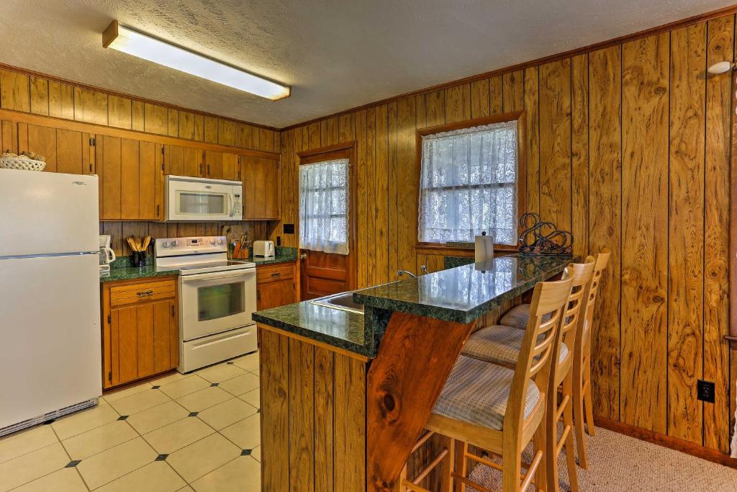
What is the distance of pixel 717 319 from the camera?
2100mm

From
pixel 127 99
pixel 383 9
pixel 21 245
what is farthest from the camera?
pixel 127 99

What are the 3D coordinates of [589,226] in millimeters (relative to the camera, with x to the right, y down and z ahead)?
(1459, -128, 2477)

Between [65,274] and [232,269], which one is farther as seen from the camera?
[232,269]

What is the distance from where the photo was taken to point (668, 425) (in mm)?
2250

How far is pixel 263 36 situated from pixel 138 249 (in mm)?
2387

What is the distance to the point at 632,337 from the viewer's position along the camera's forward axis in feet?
7.72

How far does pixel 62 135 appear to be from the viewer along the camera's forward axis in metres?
3.00

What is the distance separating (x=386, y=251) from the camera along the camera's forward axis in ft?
11.7

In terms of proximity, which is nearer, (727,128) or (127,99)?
(727,128)

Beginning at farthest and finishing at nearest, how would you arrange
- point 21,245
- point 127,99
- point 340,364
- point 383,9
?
point 127,99 > point 21,245 > point 383,9 > point 340,364

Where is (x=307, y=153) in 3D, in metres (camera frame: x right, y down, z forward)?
(-0.69, -1.05, 4.25)

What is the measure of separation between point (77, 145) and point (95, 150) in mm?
122

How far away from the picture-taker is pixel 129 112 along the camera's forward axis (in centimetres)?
336

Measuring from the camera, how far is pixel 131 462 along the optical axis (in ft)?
6.97

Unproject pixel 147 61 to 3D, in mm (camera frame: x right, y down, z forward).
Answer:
(-1568, -1310, 2670)

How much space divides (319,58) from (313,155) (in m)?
1.66

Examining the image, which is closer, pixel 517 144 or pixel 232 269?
pixel 517 144

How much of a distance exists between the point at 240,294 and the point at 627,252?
3.24m

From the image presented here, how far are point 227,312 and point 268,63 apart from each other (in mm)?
2268

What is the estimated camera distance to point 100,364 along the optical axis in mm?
2803

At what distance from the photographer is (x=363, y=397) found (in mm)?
1289

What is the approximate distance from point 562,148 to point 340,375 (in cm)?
220
